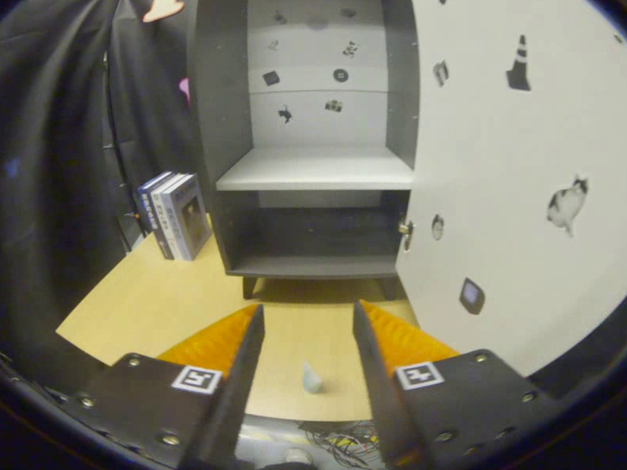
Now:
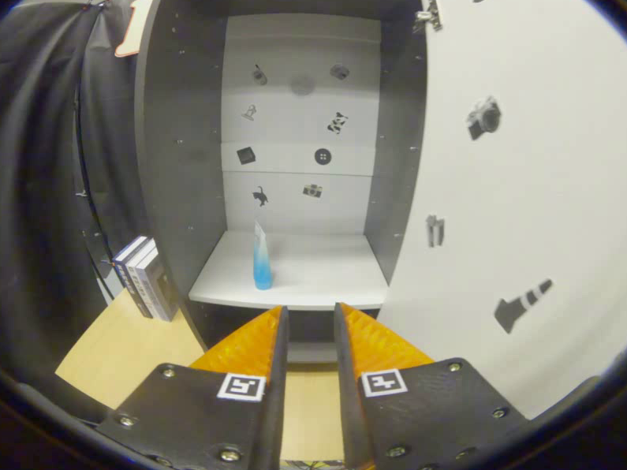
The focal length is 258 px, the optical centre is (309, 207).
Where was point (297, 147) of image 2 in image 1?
[317, 68]
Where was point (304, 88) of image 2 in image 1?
[318, 25]
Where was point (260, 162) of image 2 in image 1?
[284, 83]
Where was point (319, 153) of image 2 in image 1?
[336, 73]
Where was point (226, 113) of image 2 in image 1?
[252, 46]
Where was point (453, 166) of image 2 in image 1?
[441, 33]
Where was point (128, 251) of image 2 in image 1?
[154, 182]
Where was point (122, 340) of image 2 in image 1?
[137, 286]
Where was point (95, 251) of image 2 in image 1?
[118, 203]
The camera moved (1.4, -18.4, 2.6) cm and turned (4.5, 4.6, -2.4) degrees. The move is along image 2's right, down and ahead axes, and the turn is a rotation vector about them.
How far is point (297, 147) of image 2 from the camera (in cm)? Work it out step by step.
Match in image 1: (317, 68)
Lens distortion: too large to triangulate
Depth by eye ≈ 55.2 cm
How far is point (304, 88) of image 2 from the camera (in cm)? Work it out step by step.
Match in image 1: (318, 25)
Lens distortion: too large to triangulate
Depth by eye ≈ 50.2 cm
